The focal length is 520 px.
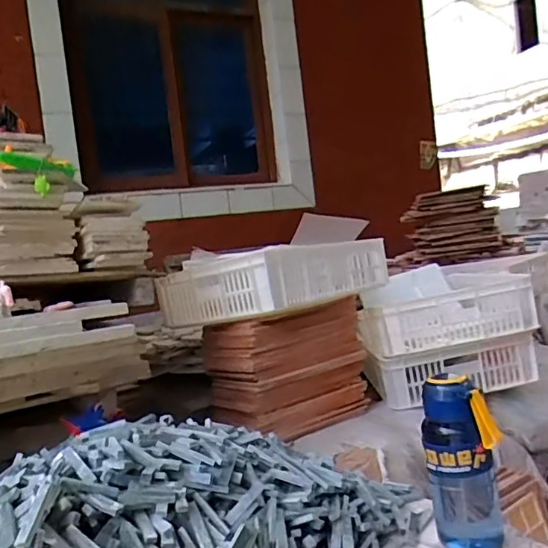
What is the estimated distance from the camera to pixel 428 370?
1.297 metres

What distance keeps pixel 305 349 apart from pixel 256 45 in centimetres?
202.1

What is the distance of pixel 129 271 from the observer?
1.029 metres

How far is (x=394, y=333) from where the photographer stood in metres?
1.314

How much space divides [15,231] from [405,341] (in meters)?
0.925

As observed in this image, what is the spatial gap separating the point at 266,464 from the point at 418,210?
6.772 ft

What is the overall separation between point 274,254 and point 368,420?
18.48 inches

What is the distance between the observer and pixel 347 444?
1.108 meters

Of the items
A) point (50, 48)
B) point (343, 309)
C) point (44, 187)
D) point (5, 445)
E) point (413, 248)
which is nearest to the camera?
point (44, 187)

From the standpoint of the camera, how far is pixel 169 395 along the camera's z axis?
1503mm

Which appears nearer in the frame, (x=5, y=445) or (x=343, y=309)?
(x=5, y=445)

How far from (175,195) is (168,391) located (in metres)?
1.110

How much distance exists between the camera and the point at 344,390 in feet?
4.092

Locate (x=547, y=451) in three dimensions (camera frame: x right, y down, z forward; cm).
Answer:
(68.2, 44.2, 129.8)

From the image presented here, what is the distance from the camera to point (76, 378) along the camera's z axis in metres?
0.993

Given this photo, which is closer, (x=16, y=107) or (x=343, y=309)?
(x=343, y=309)

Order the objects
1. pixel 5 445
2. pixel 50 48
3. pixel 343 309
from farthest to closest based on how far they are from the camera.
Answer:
pixel 50 48
pixel 343 309
pixel 5 445

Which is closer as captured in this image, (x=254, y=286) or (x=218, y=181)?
(x=254, y=286)

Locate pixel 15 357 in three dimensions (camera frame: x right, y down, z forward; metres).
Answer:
(-0.406, 0.132, 0.812)

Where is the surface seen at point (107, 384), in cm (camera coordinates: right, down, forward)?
(-32.9, 21.8, 102.6)

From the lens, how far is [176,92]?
2.434 metres

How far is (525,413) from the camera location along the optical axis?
1293 millimetres

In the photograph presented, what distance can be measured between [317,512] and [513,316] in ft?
2.925
